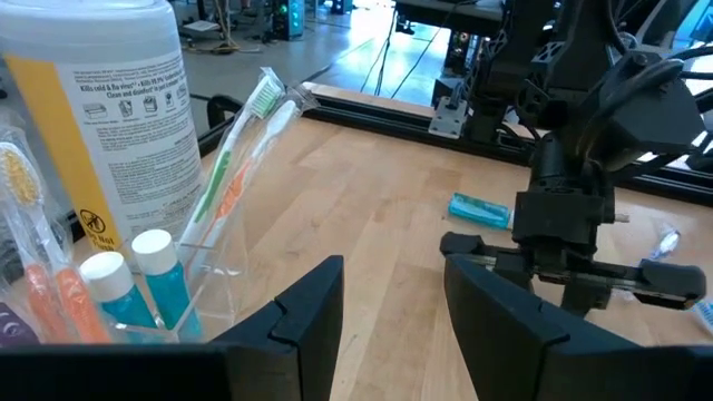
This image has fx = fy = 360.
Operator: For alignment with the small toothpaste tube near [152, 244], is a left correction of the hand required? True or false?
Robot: True.
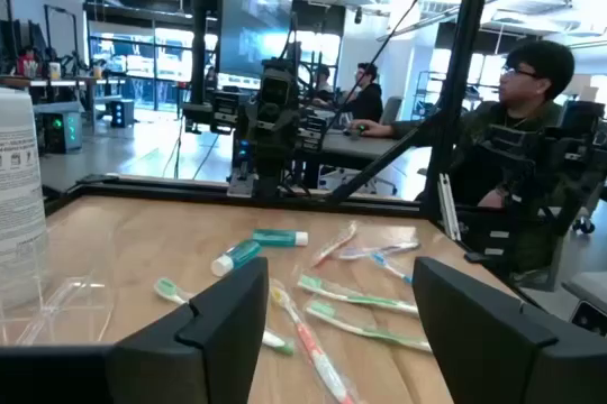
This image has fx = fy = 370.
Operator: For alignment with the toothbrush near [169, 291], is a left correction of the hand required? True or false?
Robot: True.
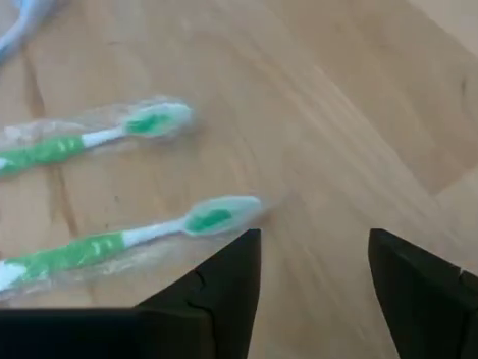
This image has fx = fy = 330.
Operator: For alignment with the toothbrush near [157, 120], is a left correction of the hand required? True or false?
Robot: True.
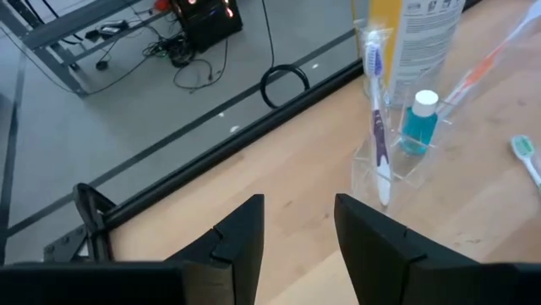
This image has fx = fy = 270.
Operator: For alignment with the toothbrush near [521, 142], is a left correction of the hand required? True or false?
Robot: False.
